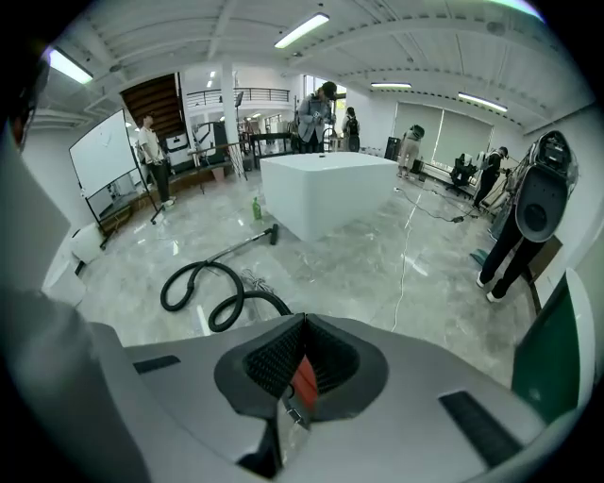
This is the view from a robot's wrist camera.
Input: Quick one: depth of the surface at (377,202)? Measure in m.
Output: Roughly 1.544 m from the viewpoint.
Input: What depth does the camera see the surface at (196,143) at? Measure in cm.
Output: About 258.0 cm.
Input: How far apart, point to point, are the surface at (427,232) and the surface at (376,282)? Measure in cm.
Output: 109.9 cm or so.
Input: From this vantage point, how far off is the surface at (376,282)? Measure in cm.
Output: Maybe 90.1 cm.
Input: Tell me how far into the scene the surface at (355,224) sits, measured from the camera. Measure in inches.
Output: About 55.9 in from the camera.
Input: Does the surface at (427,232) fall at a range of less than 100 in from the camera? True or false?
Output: true
